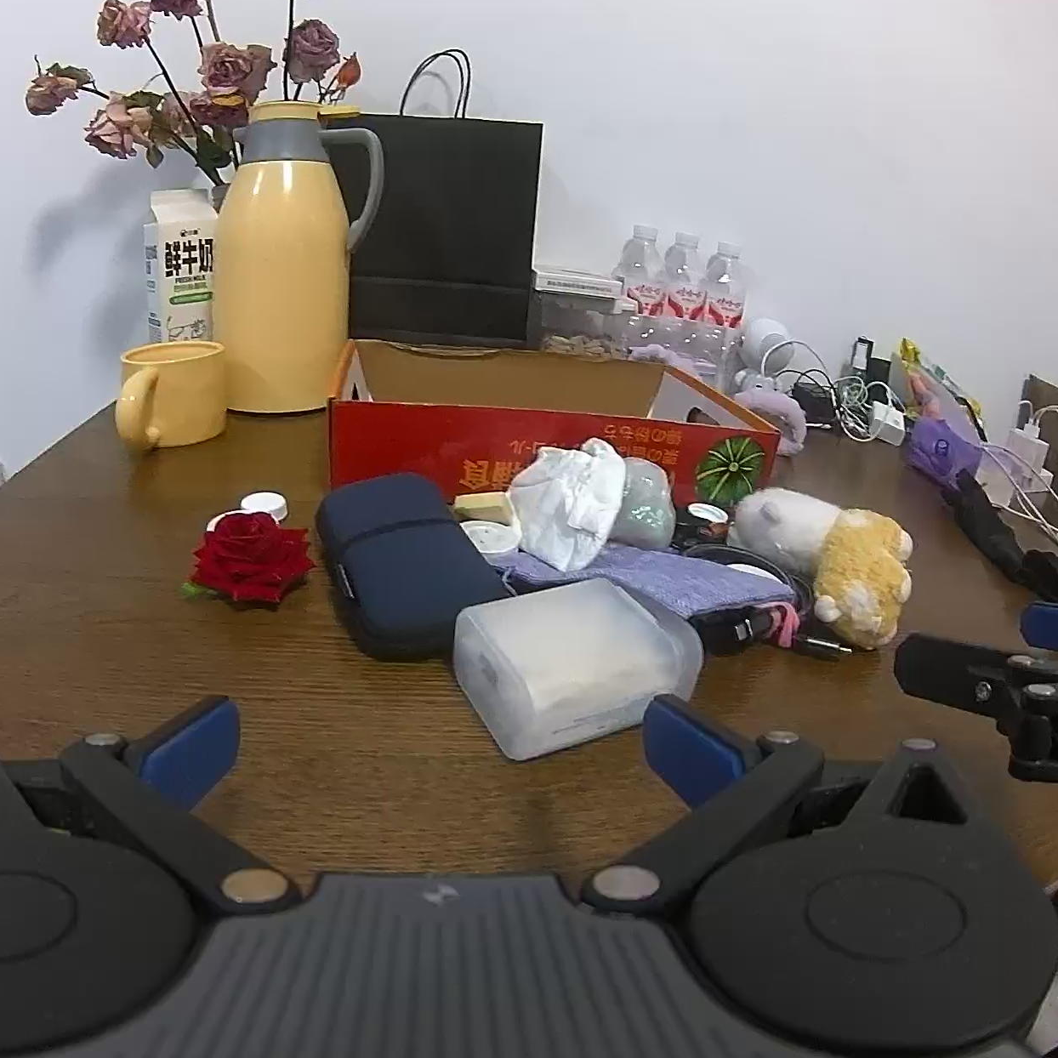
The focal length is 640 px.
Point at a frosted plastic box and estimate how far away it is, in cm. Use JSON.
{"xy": [570, 660], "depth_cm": 22.5}
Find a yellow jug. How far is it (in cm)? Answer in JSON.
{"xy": [280, 264], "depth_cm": 52.5}
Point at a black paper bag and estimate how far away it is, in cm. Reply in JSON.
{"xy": [446, 226], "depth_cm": 65.4}
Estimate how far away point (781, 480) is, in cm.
54.2
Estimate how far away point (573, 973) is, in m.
0.047
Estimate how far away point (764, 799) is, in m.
0.074
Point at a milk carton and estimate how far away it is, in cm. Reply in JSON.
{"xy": [179, 269], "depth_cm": 59.7}
